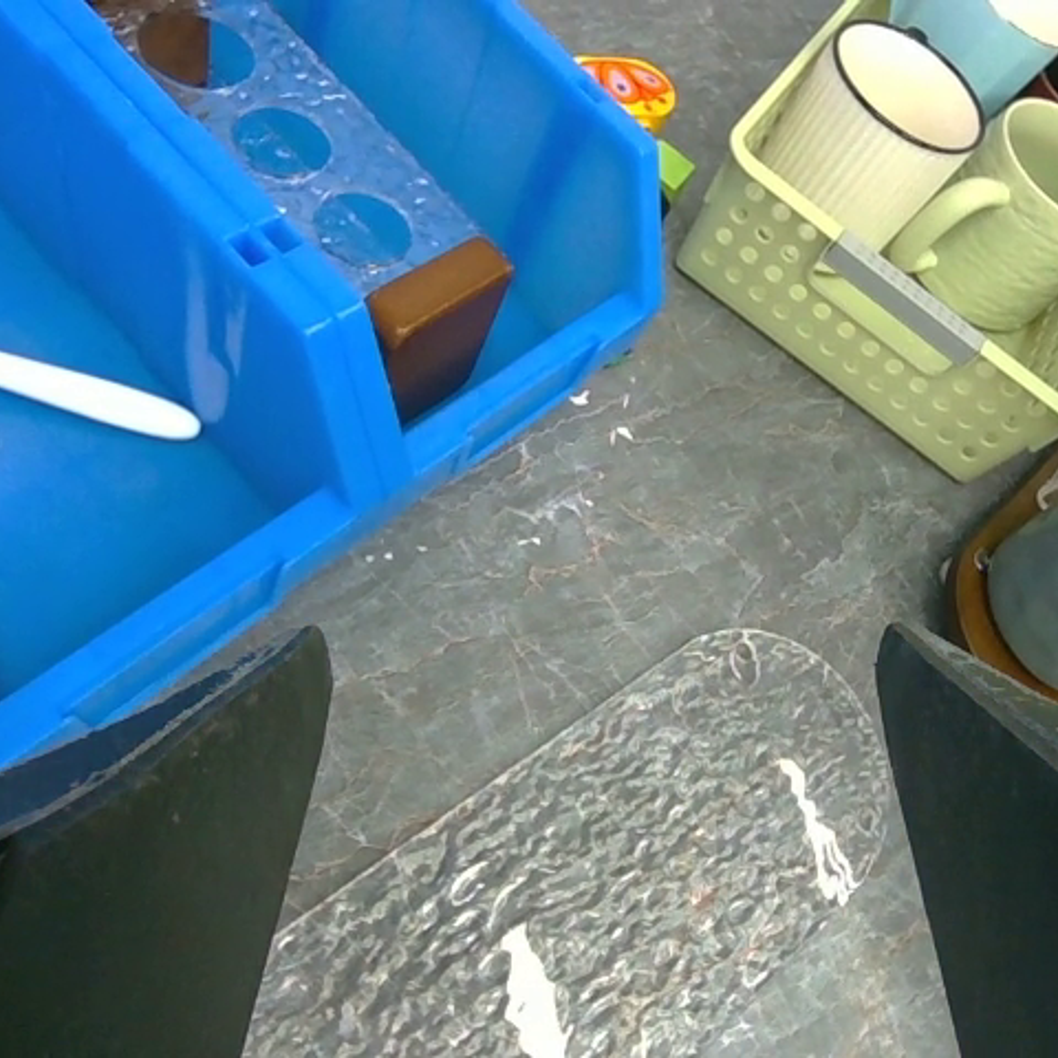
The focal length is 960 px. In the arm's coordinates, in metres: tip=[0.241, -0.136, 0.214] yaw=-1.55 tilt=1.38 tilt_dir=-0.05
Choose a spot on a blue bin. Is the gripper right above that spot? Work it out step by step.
Blue bin: at (38, 219)
Where the gripper would land: (391, 855)
Offset right in the picture ≈ -0.154 m
Offset up in the picture ≈ 0.210 m
Picture right, in the arm's axes = (cos(yaw), sin(yaw)) = (cos(-1.55), sin(-1.55)) = (0.021, -1.000)
Picture up, in the arm's axes = (-sin(yaw), cos(yaw)) = (1.000, 0.021)
Move = offset right × picture right + offset up × picture up = -0.154 × (0.021, -1.000) + 0.210 × (1.000, 0.021) = (0.207, 0.158) m
New position = tip + move = (0.241, -0.136) + (0.207, 0.158) = (0.448, 0.022) m
Length of the move = √(0.207² + 0.158²) = 0.260 m
Lined up (within 0.02 m)? 0.260 ≥ 0.02, so no
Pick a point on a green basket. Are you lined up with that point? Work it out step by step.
Green basket: at (979, 395)
Where the gripper would land: (391, 855)
Offset right in the picture ≈ 0.239 m
Offset up in the picture ≈ 0.206 m
Picture right, in the arm's axes = (cos(yaw), sin(yaw)) = (cos(-1.55), sin(-1.55)) = (0.021, -1.000)
Picture up, in the arm's axes = (-sin(yaw), cos(yaw)) = (1.000, 0.021)
Move = offset right × picture right + offset up × picture up = 0.239 × (0.021, -1.000) + 0.206 × (1.000, 0.021) = (0.211, -0.235) m
New position = tip + move = (0.241, -0.136) + (0.211, -0.235) = (0.452, -0.371) m
Length of the move = √(0.211² + (-0.235)²) = 0.316 m
Lined up (within 0.02 m)? 0.316 ≥ 0.02, so no
